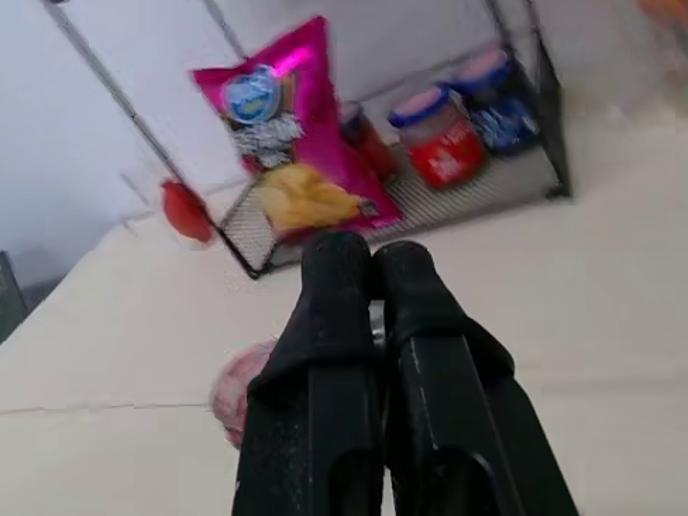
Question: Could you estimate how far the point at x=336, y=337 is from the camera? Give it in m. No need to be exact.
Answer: 0.07 metres

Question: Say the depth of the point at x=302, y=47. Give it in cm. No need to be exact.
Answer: 44 centimetres

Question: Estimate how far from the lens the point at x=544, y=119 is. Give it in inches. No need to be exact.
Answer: 18 inches

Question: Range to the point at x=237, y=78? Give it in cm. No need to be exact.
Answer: 47 centimetres

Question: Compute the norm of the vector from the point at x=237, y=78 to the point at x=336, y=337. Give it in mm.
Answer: 443 millimetres

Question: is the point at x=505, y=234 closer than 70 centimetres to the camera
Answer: Yes

